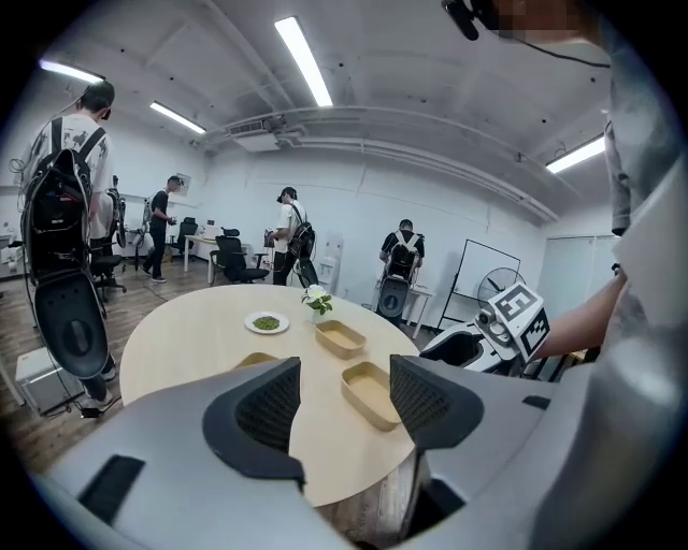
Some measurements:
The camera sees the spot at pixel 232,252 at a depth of 221 centimeters.
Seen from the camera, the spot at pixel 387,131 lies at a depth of 227 centimeters.
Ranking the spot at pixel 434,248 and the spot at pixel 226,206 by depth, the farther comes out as the spot at pixel 226,206.
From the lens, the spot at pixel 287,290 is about 94 centimeters away.
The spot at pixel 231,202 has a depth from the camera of 335 centimeters.
